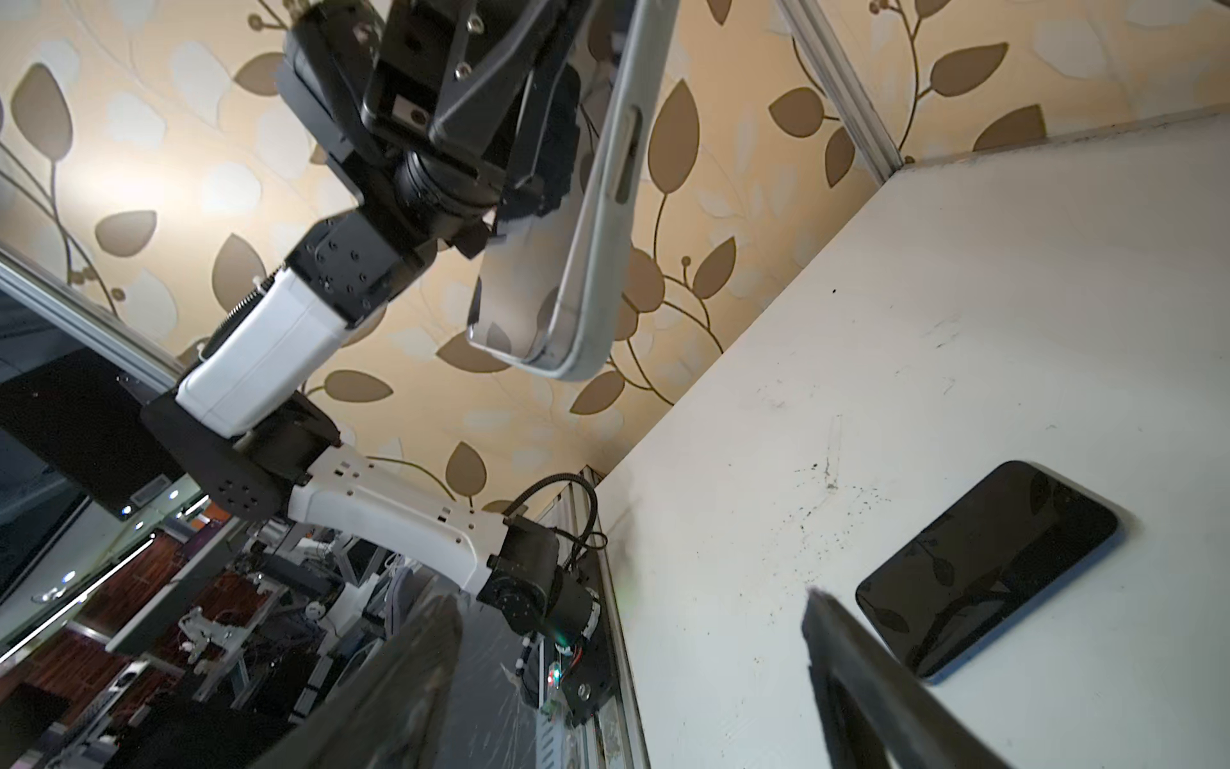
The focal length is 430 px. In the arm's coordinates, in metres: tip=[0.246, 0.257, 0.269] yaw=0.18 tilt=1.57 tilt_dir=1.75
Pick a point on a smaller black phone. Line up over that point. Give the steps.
Smaller black phone: pixel (984, 565)
Spot straight below the gripper: below the picture
Gap right in the picture: about 0.076 m
Gap up in the picture: about 0.135 m
Picture right, in the arm's axes = (cos(yaw), sin(yaw)) = (cos(0.18), sin(0.18)) = (0.984, 0.179)
Picture up, in the arm's axes = (-sin(yaw), cos(yaw)) = (-0.179, 0.984)
Move = gap right * picture right + gap up * picture up = 0.076 * (0.984, 0.179) + 0.135 * (-0.179, 0.984) = (0.051, 0.146) m
Goal = tip + move = (0.246, 0.257) + (0.051, 0.146) = (0.297, 0.403) m
Distance to move = sqrt(0.051^2 + 0.146^2) = 0.155 m
Lined up before the move (within 0.02 m)? 0.155 >= 0.02, so no
